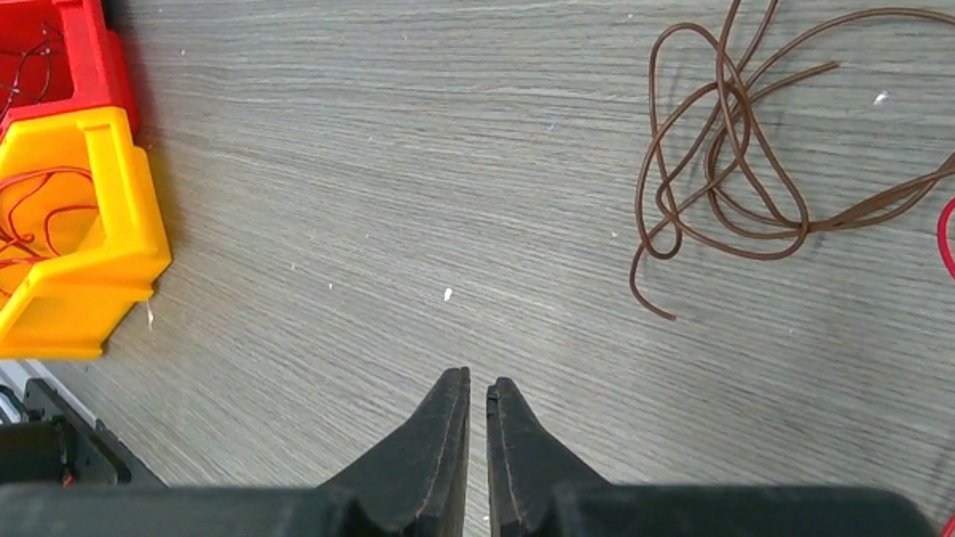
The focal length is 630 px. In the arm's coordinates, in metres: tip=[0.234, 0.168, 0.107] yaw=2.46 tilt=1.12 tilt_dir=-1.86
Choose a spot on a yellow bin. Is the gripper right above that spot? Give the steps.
Yellow bin: pixel (58, 306)
Where the gripper would land: (637, 383)
Gap right in the image: about -0.379 m
Gap up in the image: about 0.045 m
Image right, in the arm's axes = (cos(yaw), sin(yaw)) = (cos(2.46), sin(2.46)) = (-0.777, 0.630)
Image up, in the arm's axes = (-sin(yaw), cos(yaw)) = (-0.630, -0.777)
Move = gap right * image right + gap up * image up = -0.379 * (-0.777, 0.630) + 0.045 * (-0.630, -0.777) = (0.266, -0.274) m
New position = tip + move = (0.234, 0.168) + (0.266, -0.274) = (0.500, -0.106) m
Distance to move = sqrt(0.266^2 + (-0.274)^2) = 0.382 m
Lined up (within 0.02 m)? 0.382 >= 0.02, so no
